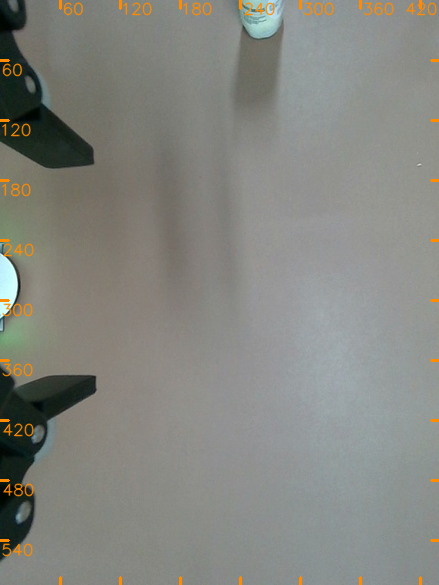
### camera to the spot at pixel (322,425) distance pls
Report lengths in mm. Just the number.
587

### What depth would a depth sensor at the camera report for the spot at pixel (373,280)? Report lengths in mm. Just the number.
578

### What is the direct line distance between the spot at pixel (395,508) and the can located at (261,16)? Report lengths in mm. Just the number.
818

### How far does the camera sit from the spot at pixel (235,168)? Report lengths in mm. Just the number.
634

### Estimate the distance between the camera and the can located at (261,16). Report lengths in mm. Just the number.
566

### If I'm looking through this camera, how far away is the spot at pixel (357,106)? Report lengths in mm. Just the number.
593

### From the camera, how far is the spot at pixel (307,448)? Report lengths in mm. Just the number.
591

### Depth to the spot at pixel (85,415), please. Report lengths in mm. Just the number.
680

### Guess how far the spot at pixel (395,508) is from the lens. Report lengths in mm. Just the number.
559

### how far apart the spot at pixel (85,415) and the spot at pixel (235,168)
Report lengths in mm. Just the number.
547

